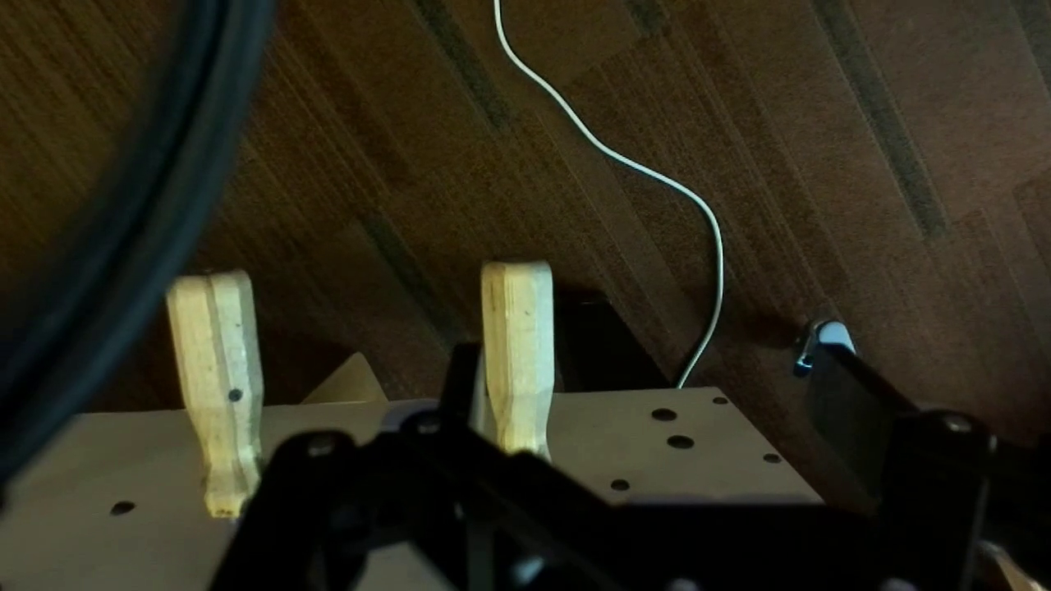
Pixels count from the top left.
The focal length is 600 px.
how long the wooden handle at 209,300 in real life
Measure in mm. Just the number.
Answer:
125
